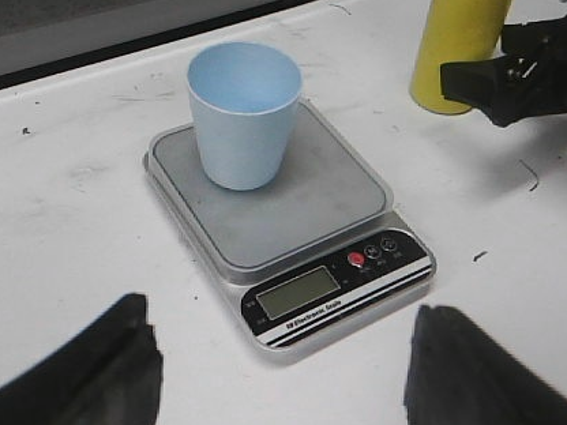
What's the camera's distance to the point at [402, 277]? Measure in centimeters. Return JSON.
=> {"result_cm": 45.5}
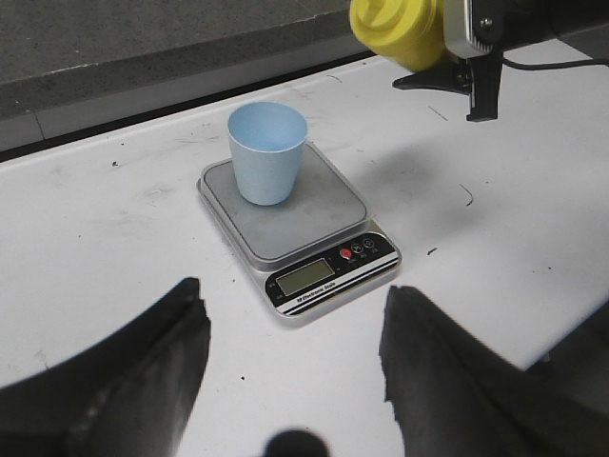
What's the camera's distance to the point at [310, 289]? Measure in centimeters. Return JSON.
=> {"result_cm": 43.0}
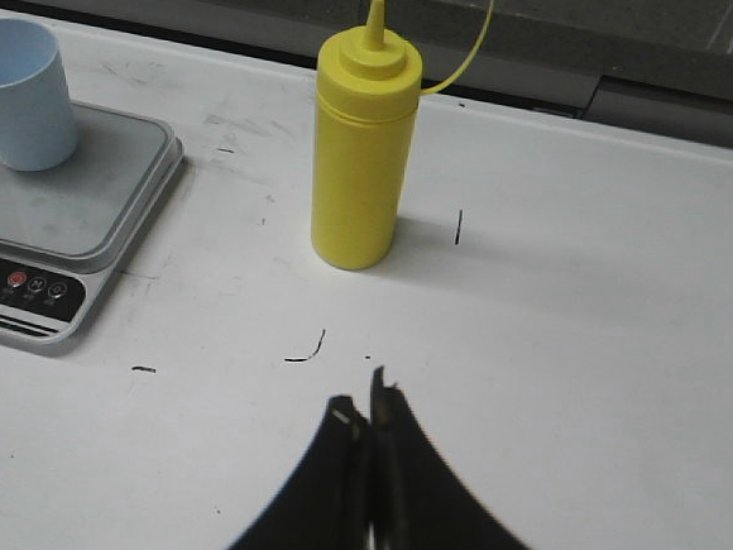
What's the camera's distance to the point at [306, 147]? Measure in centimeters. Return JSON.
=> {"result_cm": 55.3}
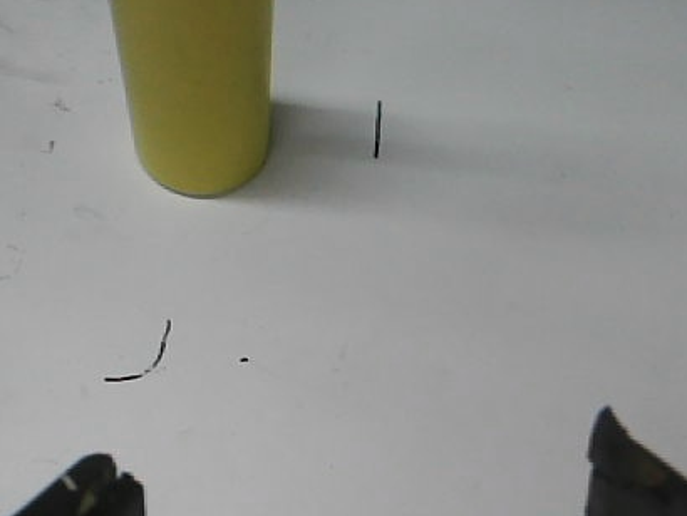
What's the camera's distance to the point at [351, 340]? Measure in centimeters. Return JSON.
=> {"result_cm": 36.2}
